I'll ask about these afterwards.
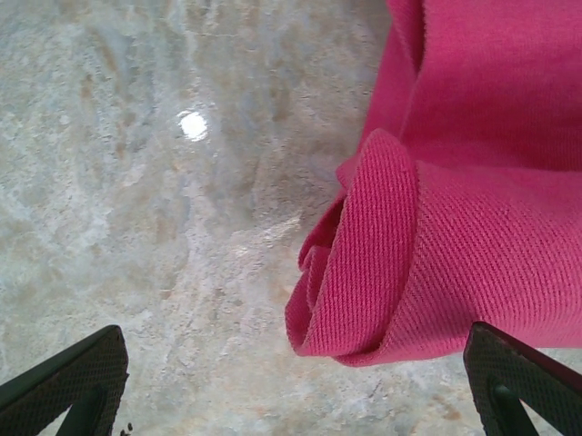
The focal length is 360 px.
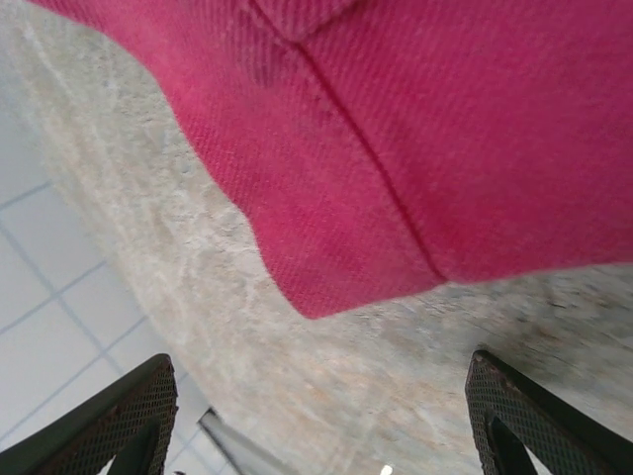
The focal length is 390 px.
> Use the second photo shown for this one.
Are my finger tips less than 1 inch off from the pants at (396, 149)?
no
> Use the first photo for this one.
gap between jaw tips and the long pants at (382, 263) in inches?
1.3
